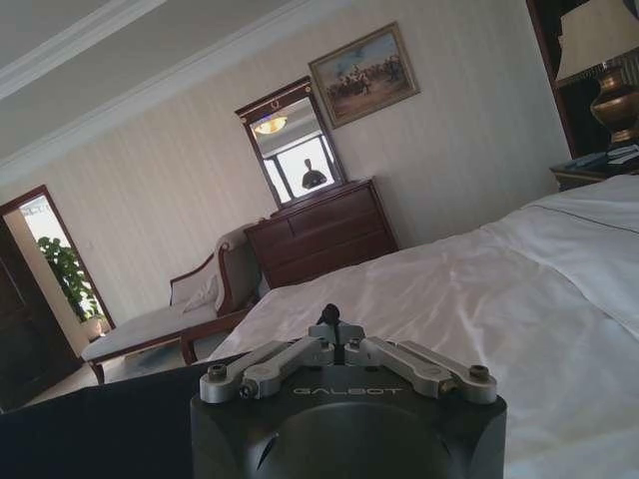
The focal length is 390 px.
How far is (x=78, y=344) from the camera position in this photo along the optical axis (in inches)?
189.72

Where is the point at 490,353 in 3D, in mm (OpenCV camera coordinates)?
(316, 199, 705)

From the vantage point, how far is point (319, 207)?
3.132 meters

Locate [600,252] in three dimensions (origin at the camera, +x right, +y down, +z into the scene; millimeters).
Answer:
(579, 19, 791)

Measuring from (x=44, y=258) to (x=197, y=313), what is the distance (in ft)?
9.161

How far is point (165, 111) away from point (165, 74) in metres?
0.327

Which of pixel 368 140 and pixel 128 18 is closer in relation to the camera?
pixel 128 18

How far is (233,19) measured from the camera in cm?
310.2

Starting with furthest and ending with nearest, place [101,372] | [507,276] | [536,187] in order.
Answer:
[101,372], [536,187], [507,276]

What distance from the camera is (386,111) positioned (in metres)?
3.308

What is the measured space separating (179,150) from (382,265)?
2.891 metres

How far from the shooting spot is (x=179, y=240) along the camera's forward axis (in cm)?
395.3

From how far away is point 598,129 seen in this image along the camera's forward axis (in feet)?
9.447

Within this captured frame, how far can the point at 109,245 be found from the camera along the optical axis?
4126mm

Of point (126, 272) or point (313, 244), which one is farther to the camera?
point (126, 272)

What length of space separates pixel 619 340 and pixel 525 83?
3.061 metres

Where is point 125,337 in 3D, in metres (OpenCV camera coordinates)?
(-1.717, 0.851, 3.519)

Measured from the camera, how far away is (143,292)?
13.682 feet

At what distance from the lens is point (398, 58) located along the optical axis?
318.5 cm

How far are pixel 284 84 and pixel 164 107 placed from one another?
1182mm

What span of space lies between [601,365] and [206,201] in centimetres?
360.6

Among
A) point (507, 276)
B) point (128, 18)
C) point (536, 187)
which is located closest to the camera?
point (507, 276)

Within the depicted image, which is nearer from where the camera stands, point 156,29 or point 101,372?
point 156,29
